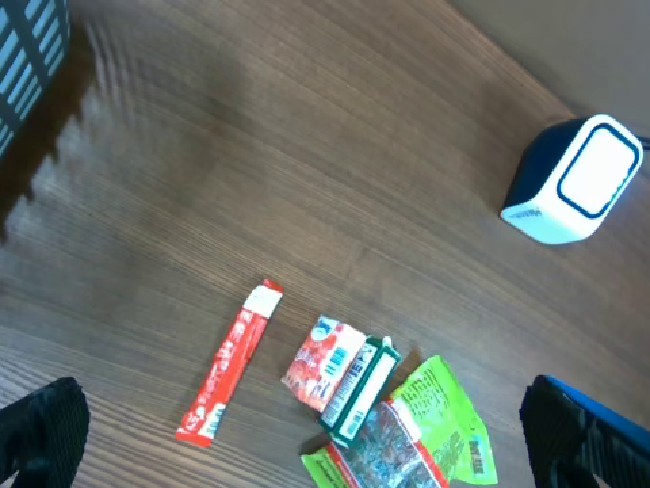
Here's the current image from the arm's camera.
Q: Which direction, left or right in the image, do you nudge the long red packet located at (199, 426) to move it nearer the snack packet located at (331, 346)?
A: right
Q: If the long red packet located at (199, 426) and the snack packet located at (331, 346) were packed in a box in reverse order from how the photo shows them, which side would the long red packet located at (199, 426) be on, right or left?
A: right
